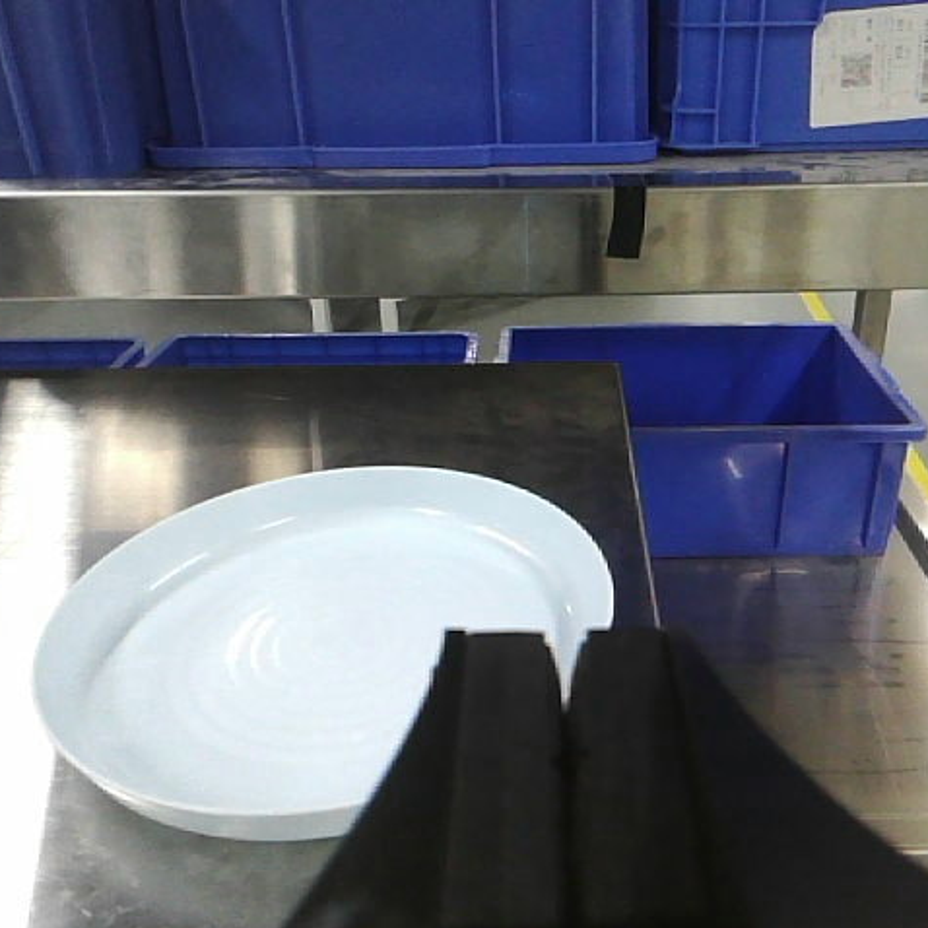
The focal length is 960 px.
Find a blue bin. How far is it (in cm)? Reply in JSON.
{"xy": [775, 431], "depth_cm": 107.6}
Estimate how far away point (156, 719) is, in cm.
27.7
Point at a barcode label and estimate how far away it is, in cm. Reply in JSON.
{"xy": [882, 59], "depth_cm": 62.6}
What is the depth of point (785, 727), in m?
0.93
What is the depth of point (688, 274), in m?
0.53
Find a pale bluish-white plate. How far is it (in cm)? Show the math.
Location: (235, 668)
Edges: (96, 781), (523, 491)
Apparent size = √((523 - 96)² + (781 - 491)²) = 516 px
Real size ≈ 16.3 cm
Distance from the camera = focal length · real size / apparent size = 960 · 16.3 / 516 = 30.3 cm
